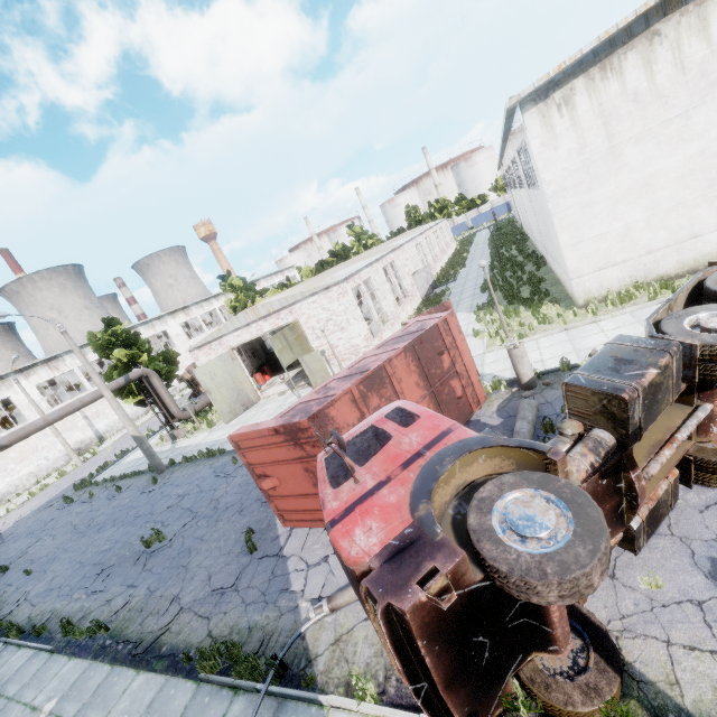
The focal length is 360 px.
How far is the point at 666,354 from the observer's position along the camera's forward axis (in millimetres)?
4621

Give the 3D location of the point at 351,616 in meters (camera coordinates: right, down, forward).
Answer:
(-0.13, 4.74, 6.59)

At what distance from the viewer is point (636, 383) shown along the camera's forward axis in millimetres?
4355

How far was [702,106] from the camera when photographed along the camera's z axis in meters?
11.1

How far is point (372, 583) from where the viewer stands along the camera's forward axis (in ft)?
11.4

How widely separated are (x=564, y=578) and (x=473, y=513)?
980mm

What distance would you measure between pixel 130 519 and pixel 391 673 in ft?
47.7

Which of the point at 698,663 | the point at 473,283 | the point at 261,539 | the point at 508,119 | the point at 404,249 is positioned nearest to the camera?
the point at 698,663

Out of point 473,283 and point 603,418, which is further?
point 473,283

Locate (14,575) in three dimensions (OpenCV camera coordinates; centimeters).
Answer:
(-1491, 938, 1552)

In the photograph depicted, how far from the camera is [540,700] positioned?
165 inches

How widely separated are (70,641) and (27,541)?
535 inches

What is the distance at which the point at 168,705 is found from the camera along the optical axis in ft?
21.6

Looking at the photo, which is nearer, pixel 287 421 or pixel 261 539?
pixel 287 421

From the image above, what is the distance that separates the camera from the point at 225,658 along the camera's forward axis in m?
6.92

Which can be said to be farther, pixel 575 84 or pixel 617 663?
pixel 575 84

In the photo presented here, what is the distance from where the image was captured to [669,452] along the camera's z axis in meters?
5.10

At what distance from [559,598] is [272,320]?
64.8ft

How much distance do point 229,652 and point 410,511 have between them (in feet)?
18.2

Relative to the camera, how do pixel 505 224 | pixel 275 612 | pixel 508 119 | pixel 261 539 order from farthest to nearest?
pixel 505 224, pixel 508 119, pixel 261 539, pixel 275 612

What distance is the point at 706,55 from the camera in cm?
1070

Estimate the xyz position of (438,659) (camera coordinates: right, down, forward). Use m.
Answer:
(0.80, 3.00, 3.57)

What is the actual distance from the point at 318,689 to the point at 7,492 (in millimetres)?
38537
